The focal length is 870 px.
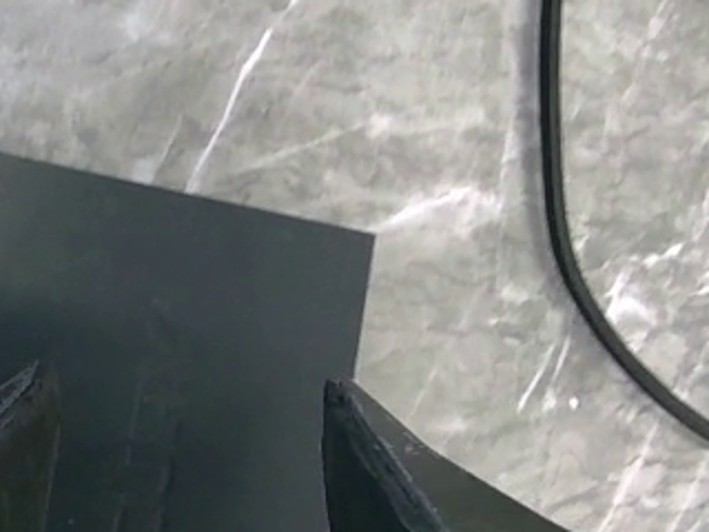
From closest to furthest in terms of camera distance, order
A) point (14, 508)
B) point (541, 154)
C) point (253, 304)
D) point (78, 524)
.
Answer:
1. point (14, 508)
2. point (78, 524)
3. point (253, 304)
4. point (541, 154)

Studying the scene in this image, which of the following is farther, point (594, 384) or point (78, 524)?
point (594, 384)

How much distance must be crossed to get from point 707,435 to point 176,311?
0.690 feet

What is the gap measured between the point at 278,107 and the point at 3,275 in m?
0.092

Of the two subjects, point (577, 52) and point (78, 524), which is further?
point (577, 52)

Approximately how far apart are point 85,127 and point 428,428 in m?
0.132

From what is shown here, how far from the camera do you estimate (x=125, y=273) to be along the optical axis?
0.616 ft

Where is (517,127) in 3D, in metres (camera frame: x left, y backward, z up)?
(-0.049, -0.278, 0.042)

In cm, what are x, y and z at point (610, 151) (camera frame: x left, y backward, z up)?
(-8.2, -29.8, 3.7)

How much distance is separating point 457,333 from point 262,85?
0.094 meters

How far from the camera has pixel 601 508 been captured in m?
0.297

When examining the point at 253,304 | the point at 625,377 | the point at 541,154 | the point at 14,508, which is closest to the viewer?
the point at 14,508

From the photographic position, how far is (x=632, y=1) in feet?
0.995

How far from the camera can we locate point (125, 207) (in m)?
0.187

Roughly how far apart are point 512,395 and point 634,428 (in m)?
0.054

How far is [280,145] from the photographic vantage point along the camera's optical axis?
0.236m

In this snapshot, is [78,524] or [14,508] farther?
[78,524]

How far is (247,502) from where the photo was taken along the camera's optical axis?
0.204 meters

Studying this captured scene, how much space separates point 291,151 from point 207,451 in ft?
0.281

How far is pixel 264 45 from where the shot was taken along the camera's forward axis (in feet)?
0.768

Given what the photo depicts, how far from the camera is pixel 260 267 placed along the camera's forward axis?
205mm

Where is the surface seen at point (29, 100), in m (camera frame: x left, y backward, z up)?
(0.078, -0.201, 0.040)

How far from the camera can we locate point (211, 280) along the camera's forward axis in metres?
0.198
